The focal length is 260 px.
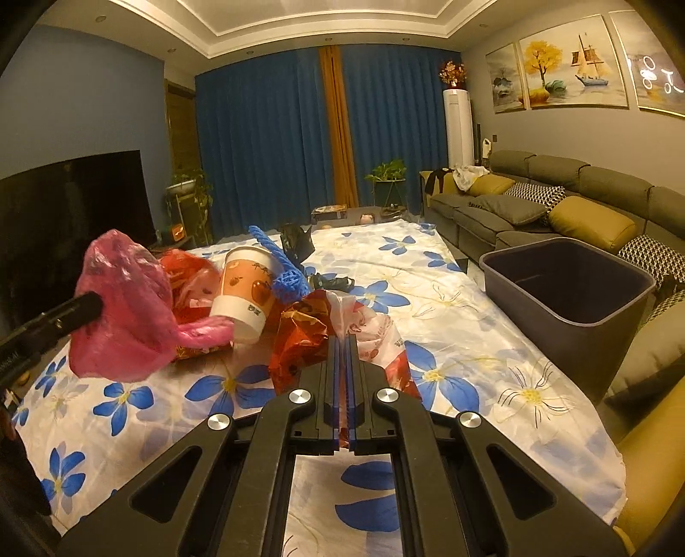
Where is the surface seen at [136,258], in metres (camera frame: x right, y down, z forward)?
(-0.147, -0.016, 0.148)

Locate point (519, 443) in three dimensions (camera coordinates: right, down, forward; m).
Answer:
(0.144, 0.131, 0.146)

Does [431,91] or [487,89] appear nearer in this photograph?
[487,89]

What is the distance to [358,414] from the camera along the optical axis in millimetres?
72

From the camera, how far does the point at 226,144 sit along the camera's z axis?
9.522ft

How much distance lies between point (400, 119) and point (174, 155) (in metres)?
2.79

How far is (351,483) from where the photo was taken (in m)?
0.15

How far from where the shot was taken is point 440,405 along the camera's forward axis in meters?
0.20

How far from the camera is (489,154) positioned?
8.705 ft

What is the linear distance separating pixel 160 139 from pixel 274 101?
1513 mm

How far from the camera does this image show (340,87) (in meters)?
2.70

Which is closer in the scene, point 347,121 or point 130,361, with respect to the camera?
point 130,361

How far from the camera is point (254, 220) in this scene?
11.028ft

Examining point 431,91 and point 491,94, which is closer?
point 491,94

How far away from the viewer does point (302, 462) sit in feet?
0.55

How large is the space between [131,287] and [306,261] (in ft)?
1.33

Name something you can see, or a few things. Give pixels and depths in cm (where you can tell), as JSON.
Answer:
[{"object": "paper cup", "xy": [246, 291]}, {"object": "grey trash bin", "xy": [565, 279], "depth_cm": 36.1}]

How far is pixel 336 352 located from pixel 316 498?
13.1 centimetres
